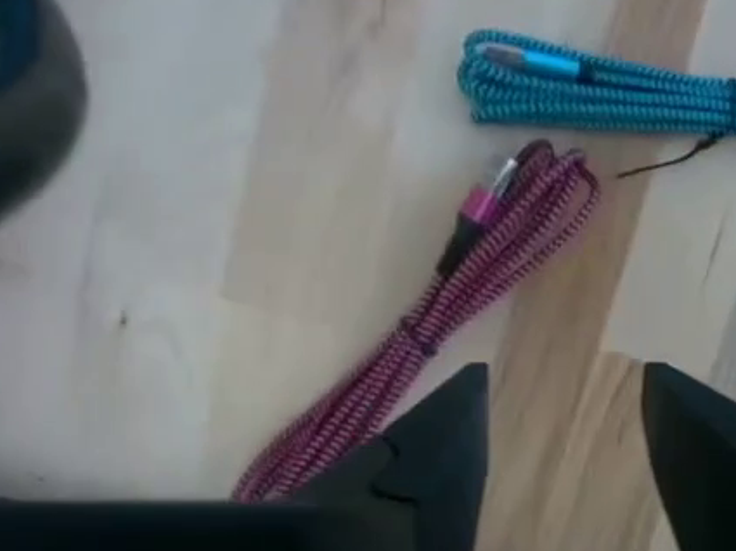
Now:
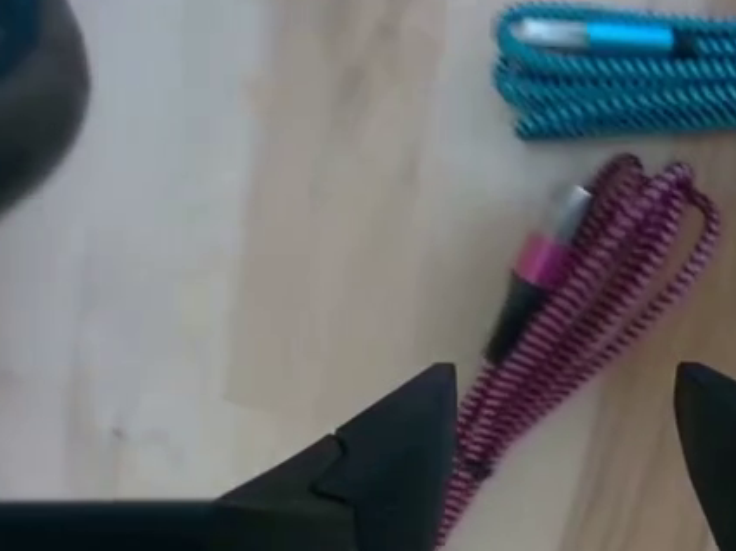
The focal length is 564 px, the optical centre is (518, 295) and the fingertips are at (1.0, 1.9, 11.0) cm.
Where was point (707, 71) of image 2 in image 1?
[598, 93]
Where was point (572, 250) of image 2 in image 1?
[502, 201]
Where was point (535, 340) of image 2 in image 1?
[474, 261]
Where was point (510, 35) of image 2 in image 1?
[474, 51]
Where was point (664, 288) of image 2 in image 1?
[562, 231]
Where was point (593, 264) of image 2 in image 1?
[517, 212]
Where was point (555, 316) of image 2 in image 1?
[489, 245]
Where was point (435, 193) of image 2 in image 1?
[404, 151]
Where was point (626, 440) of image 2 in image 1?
[530, 331]
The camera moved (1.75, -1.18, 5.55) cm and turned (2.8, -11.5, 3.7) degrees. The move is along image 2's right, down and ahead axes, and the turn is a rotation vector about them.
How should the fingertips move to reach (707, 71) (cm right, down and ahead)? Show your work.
In image 1: (598, 93)
Lens distortion: small
Corrected for the turn = (598, 93) rotated by (-2.8, 11.5, -3.7) degrees = (703, 106)
Disparity in y = 106 − 71 = 35 px
Pixels from centre = 106 − 295 = -189 px
Depth = (focal length × move down − pixels from centre × move ahead) / disparity = (564 × (-1.18) − (-189) × 5.55) / 35 = (-665.52 − (-1048.95)) / 35 = 383.43 / 35 = 11.0 cm
Right of the camera = (x − centre x) × depth / focal length = (707 − 518) × 11.0 / 564 = 3.7 cm
Down from the camera = (y − centre y) × depth / focal length = (71 − 295) × 11.0 / 564 = -4.4 cm
Offset = (right, down, depth) − fingertips = (3.7, -4.4, 11.0) − (1.0, 1.9, 11.0) = (2.7, -6.3, 0.0) cm
Between the fingers? no
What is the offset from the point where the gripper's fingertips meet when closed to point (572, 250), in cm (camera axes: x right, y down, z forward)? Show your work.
In image 1: (502, 201)
Lens distortion: small
Corrected for the turn = (502, 201) rotated by (-2.8, 11.5, -3.7) degrees = (611, 226)
Disparity in x = 611 − 572 = 39 px
Pixels from centre = 611 − 518 = 93 px
Depth = (focal length × move right − pixels from centre × move ahead) / disparity = (564 × 1.75 − 93 × 5.55) / 39 = (987 − 516.15) / 39 = 470.85 / 39 = 12.1 cm
Right of the camera = (x − centre x) × depth / focal length = (572 − 518) × 12.1 / 564 = 1.2 cm
Down from the camera = (y − centre y) × depth / focal length = (250 − 295) × 12.1 / 564 = -1.0 cm
Offset = (right, down, depth) − fingertips = (1.2, -1.0, 12.1) − (1.0, 1.9, 11.0) = (0.2, -2.9, 1.1) cm
Between the fingers? no
